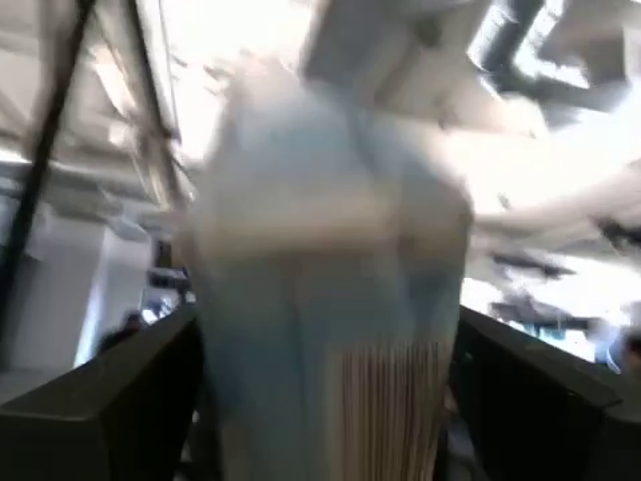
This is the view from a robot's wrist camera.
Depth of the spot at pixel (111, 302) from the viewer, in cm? 482.2 cm.
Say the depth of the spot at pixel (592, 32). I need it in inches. 95.7 in.
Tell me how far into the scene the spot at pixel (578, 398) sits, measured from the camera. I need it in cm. 6.5 cm.
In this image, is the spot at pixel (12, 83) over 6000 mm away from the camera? No.
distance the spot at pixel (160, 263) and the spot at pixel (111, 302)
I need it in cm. 70.9 cm.
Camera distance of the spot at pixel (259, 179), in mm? 79 mm.
